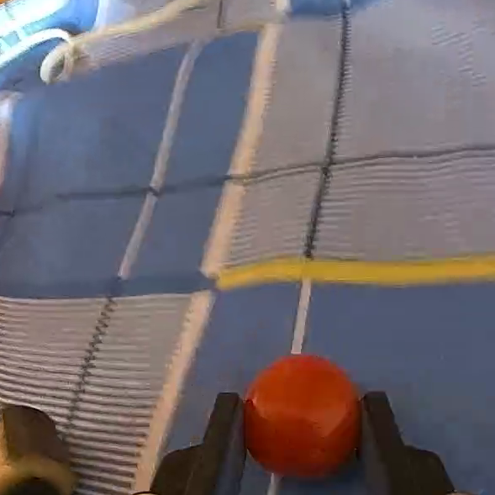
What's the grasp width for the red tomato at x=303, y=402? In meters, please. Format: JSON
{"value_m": 0.025}
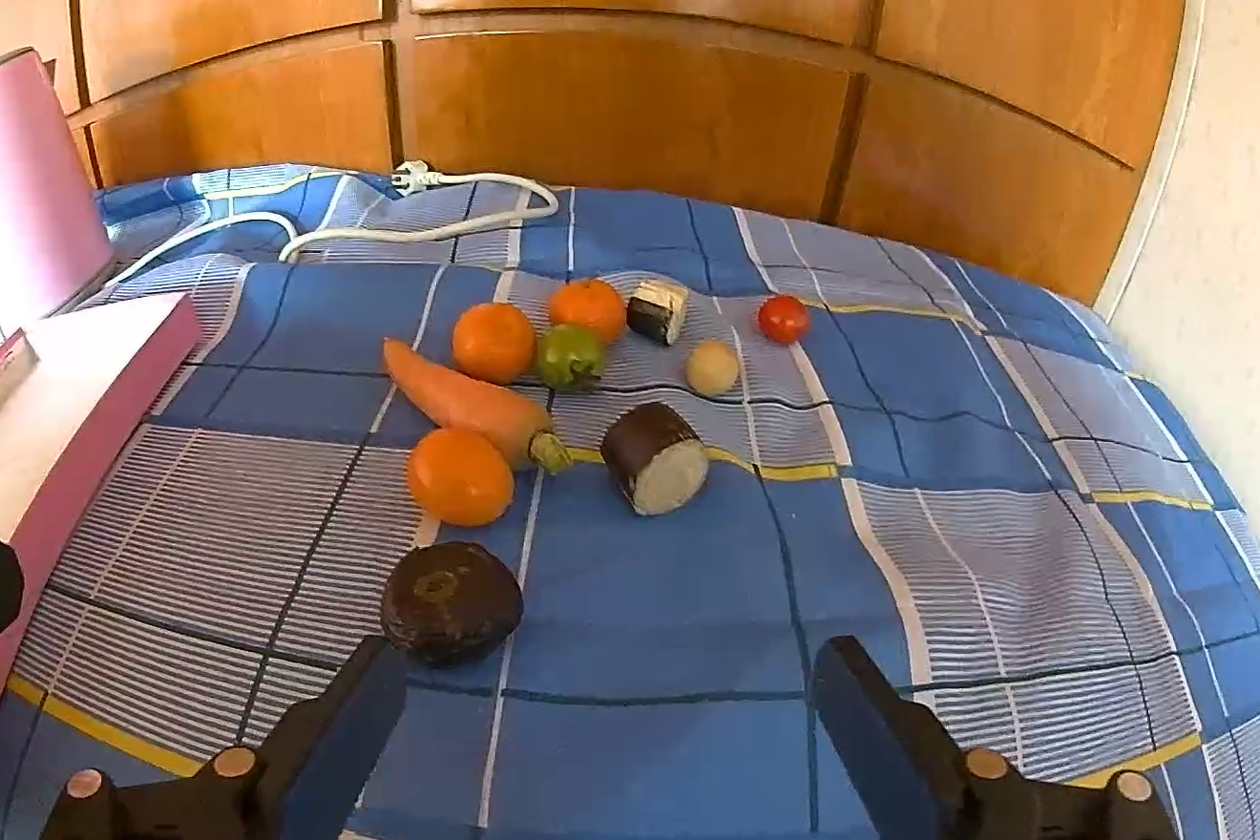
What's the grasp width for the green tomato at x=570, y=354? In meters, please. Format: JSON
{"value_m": 0.030}
